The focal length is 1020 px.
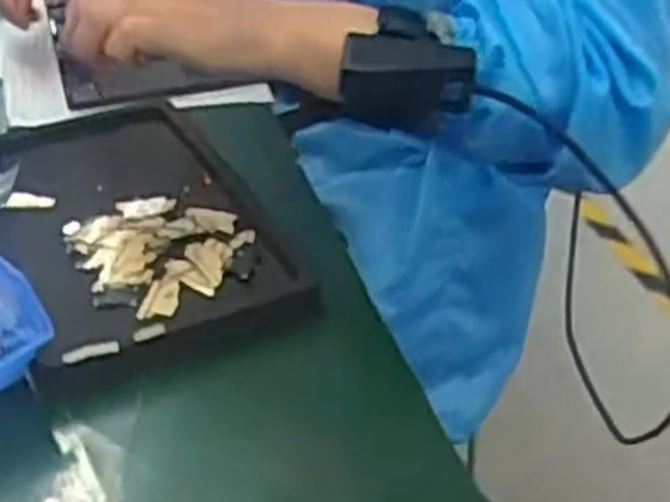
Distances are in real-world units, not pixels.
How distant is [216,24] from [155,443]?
0.225 metres

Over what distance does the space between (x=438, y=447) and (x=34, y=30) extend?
50.2 centimetres

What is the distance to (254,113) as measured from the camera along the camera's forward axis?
725mm

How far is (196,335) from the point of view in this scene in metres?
0.503

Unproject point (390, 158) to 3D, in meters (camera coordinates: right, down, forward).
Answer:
(0.043, -0.074, 0.821)

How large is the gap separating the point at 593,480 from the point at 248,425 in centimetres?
90.7

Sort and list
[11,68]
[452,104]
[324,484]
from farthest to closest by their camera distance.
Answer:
[11,68] → [452,104] → [324,484]

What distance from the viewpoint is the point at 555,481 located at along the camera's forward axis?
127.0cm

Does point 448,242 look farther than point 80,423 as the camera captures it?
Yes

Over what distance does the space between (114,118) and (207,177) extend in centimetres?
10.0

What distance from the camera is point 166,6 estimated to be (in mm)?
526

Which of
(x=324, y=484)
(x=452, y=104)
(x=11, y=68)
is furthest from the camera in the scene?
(x=11, y=68)

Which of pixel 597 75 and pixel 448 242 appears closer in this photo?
pixel 597 75

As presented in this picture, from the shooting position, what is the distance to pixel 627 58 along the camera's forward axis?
546mm

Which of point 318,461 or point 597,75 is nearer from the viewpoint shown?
point 318,461

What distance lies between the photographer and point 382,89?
20.90 inches

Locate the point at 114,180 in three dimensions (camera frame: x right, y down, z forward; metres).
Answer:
(-0.149, -0.048, 0.679)

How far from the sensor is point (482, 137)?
57.0 centimetres

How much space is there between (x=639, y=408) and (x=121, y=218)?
42.24 inches

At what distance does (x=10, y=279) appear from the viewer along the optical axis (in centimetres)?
46.9

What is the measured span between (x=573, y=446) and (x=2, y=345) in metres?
0.902

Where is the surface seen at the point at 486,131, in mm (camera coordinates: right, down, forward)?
(81, -65, 564)

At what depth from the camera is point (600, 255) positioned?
150.7cm
